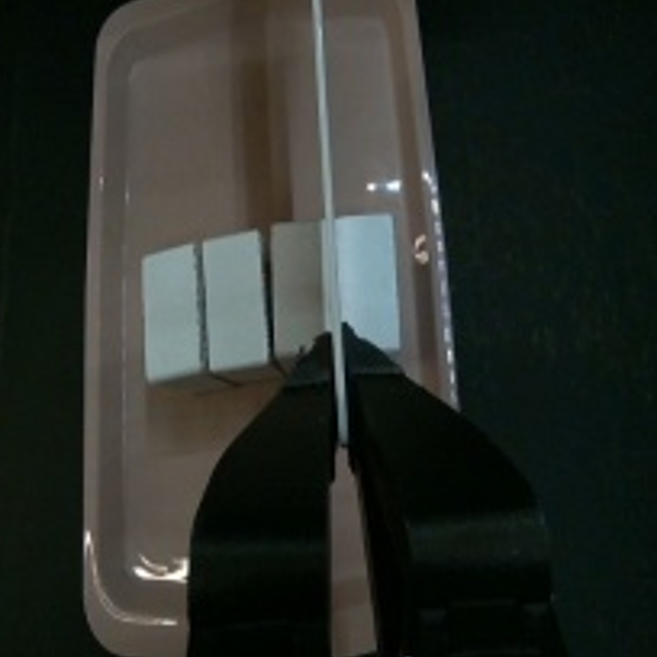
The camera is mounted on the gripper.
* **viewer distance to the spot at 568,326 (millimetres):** 210
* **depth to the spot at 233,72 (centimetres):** 24
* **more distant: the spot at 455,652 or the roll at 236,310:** roll at 236,310
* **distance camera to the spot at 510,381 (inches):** 8
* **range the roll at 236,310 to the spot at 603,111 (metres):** 0.18
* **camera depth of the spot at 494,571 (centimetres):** 7
